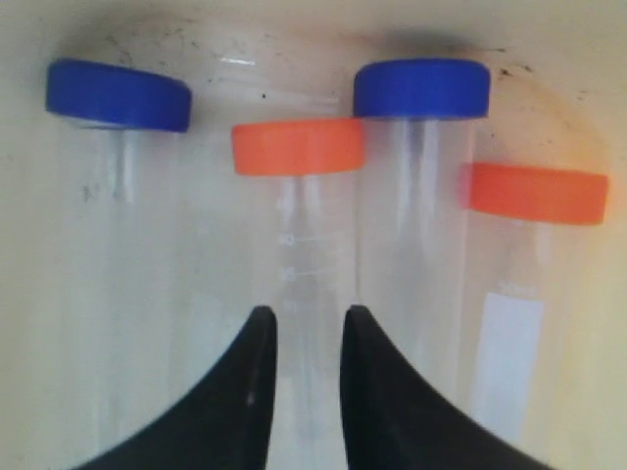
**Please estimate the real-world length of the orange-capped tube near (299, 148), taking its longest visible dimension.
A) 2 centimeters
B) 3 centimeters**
B

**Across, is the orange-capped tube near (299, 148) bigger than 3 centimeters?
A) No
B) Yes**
A

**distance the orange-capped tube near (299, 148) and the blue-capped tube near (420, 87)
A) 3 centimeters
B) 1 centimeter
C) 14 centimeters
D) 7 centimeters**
A

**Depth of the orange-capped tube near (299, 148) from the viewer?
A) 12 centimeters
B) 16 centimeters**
A

